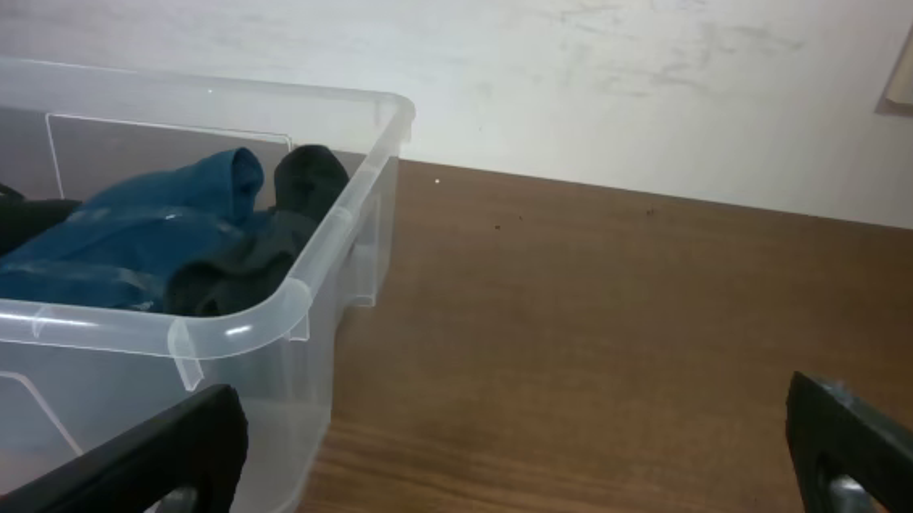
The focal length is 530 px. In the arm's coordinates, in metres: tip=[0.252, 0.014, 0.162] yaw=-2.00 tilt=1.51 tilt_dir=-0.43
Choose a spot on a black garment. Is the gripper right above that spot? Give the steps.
Black garment: pixel (228, 281)
Where the gripper would land: below the picture
Error right in the picture ≈ -0.119 m
Error up in the picture ≈ 0.132 m
Picture right, in the arm's axes = (cos(yaw), sin(yaw)) = (cos(-2.00), sin(-2.00)) = (-0.416, -0.909)
Picture up, in the arm's axes = (-sin(yaw), cos(yaw)) = (0.909, -0.416)
Move = error right × picture right + error up × picture up = -0.119 × (-0.416, -0.909) + 0.132 × (0.909, -0.416) = (0.169, 0.053) m
New position = tip + move = (0.252, 0.014) + (0.169, 0.053) = (0.421, 0.067) m
Distance to move = √(0.169² + 0.053²) = 0.177 m
Lined up (within 0.02 m)? 0.177 ≥ 0.02, so no
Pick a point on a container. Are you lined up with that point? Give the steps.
Container: pixel (87, 367)
Where the gripper would land: below the picture
Error right in the picture ≈ -0.137 m
Error up in the picture ≈ 0.067 m
Picture right, in the arm's axes = (cos(yaw), sin(yaw)) = (cos(-2.00), sin(-2.00)) = (-0.416, -0.909)
Picture up, in the arm's axes = (-sin(yaw), cos(yaw)) = (0.909, -0.416)
Move = error right × picture right + error up × picture up = -0.137 × (-0.416, -0.909) + 0.067 × (0.909, -0.416) = (0.118, 0.097) m
New position = tip + move = (0.252, 0.014) + (0.118, 0.097) = (0.370, 0.111) m
Distance to move = √(0.118² + 0.097²) = 0.153 m
Lined up (within 0.02 m)? 0.153 ≥ 0.02, so no
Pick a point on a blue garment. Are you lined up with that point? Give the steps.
Blue garment: pixel (166, 216)
Where the gripper would land: below the picture
Error right in the picture ≈ -0.205 m
Error up in the picture ≈ 0.226 m
Picture right, in the arm's axes = (cos(yaw), sin(yaw)) = (cos(-2.00), sin(-2.00)) = (-0.416, -0.909)
Picture up, in the arm's axes = (-sin(yaw), cos(yaw)) = (0.909, -0.416)
Move = error right × picture right + error up × picture up = -0.205 × (-0.416, -0.909) + 0.226 × (0.909, -0.416) = (0.291, 0.092) m
New position = tip + move = (0.252, 0.014) + (0.291, 0.092) = (0.543, 0.106) m
Distance to move = √(0.291² + 0.092²) = 0.305 m
Lined up (within 0.02 m)? 0.305 ≥ 0.02, so no
